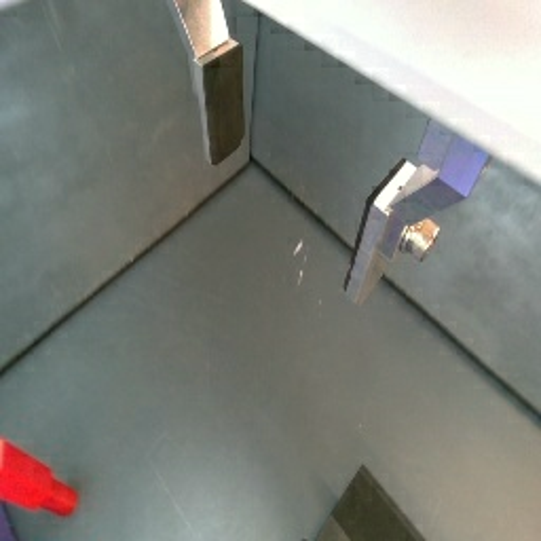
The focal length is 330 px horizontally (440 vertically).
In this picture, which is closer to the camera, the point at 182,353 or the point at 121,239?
the point at 182,353

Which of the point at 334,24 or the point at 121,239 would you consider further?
the point at 121,239

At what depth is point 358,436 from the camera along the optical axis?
28.5 centimetres

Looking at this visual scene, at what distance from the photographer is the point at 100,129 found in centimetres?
33.6

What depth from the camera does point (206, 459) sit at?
0.275 metres

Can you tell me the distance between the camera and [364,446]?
0.280 m

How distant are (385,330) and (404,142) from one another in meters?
0.137

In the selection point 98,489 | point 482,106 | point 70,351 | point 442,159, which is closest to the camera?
point 482,106

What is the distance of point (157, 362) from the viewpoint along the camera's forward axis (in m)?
0.315

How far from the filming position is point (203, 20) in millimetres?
136

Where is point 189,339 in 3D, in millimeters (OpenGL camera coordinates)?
(-74, -49, -326)

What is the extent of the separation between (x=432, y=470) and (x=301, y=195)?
0.253 meters

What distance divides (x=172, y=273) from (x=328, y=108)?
0.693 ft

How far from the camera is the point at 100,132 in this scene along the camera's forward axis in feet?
1.103

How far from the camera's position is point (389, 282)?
1.167 feet

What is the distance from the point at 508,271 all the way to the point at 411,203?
0.249 m

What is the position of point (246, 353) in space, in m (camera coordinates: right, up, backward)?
(-0.017, -0.059, -0.319)

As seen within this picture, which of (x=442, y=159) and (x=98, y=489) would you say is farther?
(x=98, y=489)

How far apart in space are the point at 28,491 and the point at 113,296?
0.166 metres

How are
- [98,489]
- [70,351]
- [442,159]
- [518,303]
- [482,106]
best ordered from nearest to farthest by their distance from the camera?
1. [482,106]
2. [442,159]
3. [98,489]
4. [518,303]
5. [70,351]

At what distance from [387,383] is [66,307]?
31.8cm

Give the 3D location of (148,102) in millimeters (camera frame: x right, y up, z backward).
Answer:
(-123, 136, -350)

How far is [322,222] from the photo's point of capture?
398mm
